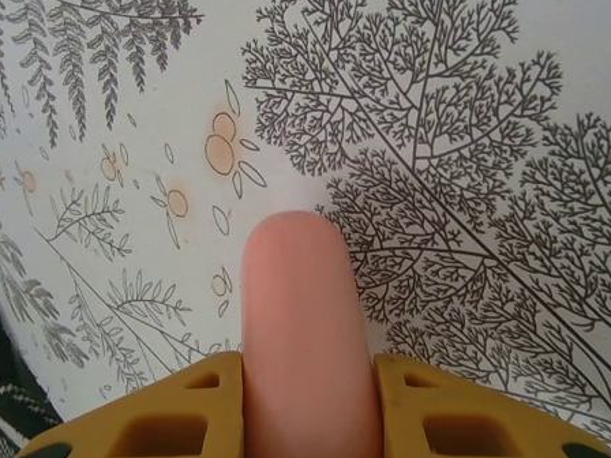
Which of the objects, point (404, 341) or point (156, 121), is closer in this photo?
point (404, 341)

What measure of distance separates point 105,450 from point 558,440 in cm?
5.5

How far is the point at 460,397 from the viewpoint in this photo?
7.7 cm

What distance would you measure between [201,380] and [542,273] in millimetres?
62

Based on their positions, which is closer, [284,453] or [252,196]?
[284,453]

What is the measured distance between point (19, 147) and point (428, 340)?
17.4 centimetres

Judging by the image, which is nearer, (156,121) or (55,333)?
(156,121)

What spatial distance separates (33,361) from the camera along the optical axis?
0.244 m

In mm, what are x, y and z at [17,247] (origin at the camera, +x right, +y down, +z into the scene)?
(-122, 8, 228)

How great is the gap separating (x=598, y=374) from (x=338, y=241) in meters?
0.051

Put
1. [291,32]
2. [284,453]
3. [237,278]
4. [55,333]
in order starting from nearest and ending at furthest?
1. [284,453]
2. [291,32]
3. [237,278]
4. [55,333]

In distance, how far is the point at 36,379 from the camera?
0.807 feet

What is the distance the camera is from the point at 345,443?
7.4cm

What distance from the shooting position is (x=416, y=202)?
108mm

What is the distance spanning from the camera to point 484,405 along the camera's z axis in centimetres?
7.4

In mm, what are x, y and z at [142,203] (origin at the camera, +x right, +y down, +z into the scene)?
(-50, -8, 166)

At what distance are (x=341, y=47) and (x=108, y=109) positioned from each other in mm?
88

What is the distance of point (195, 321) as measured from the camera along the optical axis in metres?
0.163

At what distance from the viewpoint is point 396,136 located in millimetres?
107

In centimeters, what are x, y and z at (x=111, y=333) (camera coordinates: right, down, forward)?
(-7.0, 3.7, 19.6)

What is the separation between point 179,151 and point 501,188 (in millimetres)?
89

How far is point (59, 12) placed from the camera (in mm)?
170

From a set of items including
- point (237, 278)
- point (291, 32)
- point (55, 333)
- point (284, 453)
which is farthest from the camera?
point (55, 333)
